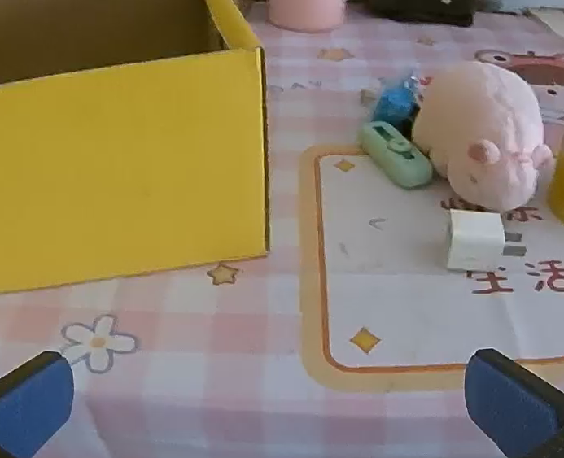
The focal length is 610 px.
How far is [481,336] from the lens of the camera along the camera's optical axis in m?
0.279

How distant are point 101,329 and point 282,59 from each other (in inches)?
13.86

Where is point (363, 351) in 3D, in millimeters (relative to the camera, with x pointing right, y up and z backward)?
(37, -56, -274)

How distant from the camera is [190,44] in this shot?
0.448 meters

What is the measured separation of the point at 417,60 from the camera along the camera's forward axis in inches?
21.93

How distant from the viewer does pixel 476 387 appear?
13.2 cm

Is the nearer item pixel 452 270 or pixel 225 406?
pixel 225 406

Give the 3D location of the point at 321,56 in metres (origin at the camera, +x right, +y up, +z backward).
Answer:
(0.037, 0.163, -0.559)

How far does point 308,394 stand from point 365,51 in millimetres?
408

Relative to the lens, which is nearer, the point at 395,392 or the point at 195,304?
the point at 395,392

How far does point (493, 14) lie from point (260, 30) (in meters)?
0.300

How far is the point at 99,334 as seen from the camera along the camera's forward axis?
28.1 cm

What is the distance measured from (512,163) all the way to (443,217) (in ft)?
0.186

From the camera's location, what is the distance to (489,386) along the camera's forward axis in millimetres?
125

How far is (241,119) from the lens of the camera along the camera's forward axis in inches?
10.81

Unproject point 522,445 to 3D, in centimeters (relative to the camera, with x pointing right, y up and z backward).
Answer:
(4.7, -4.2, -10.6)

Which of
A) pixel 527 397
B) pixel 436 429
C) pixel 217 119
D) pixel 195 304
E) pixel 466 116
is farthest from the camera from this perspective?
pixel 466 116

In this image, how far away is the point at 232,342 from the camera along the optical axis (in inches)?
10.98

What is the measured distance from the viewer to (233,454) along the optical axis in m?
0.263

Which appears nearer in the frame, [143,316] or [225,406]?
[225,406]

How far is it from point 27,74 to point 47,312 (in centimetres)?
23.0

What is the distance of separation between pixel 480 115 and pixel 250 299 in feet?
0.545

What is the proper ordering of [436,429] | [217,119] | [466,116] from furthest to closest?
[466,116] → [217,119] → [436,429]
